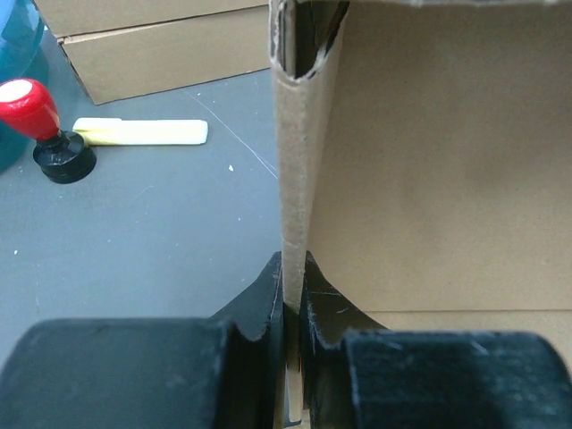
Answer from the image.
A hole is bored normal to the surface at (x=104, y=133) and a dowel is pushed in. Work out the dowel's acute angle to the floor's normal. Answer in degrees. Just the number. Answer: 42
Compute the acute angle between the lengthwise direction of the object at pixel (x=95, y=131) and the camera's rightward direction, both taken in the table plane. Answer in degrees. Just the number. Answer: 0
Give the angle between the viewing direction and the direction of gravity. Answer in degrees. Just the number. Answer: 34
